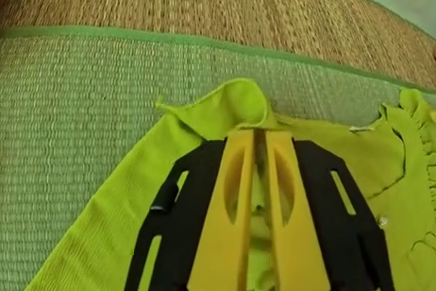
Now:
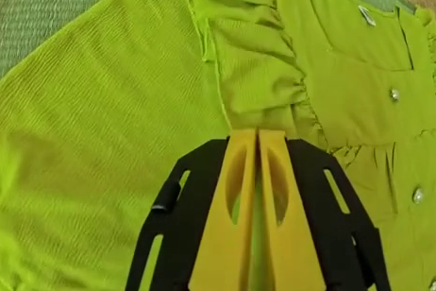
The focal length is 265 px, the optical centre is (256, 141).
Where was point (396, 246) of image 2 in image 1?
out of view
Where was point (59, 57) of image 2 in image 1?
[61, 232]
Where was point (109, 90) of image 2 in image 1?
[108, 261]
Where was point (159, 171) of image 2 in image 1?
out of view
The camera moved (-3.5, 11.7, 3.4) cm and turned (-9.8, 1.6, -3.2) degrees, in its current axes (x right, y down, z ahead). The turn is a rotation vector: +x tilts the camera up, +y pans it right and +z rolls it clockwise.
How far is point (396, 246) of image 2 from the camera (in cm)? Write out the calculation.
Match in image 1: out of view, so can't triangulate
Depth by eye ≈ 35.0 cm
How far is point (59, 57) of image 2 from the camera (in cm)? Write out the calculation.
Match in image 1: (61, 232)
Lens distortion: too large to triangulate
Depth by eye ≈ 19.0 cm
